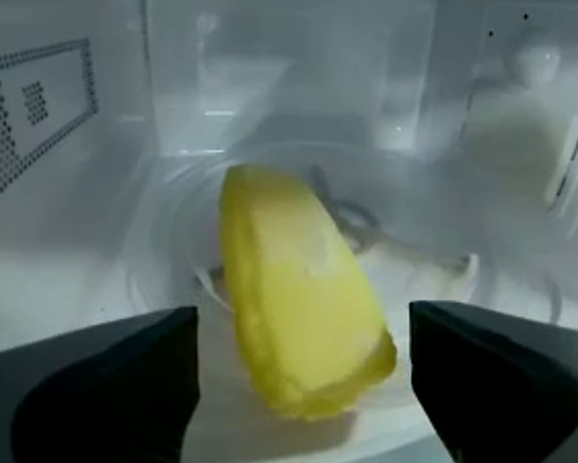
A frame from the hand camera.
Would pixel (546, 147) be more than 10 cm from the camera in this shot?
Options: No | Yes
Yes
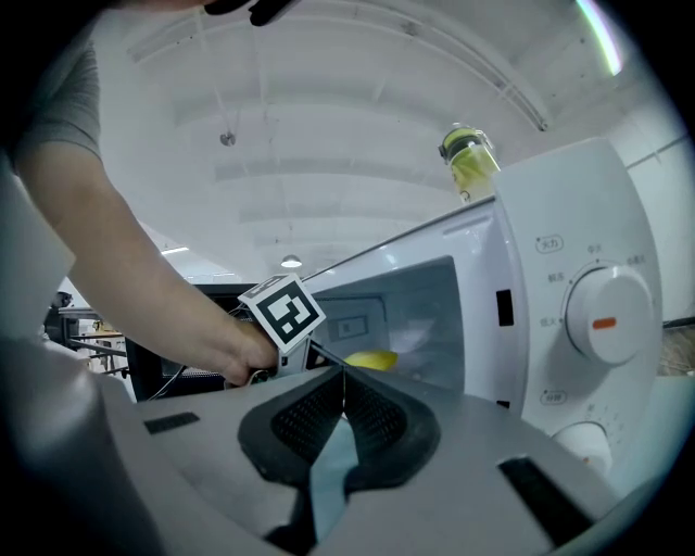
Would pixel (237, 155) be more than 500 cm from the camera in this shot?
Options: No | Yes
No
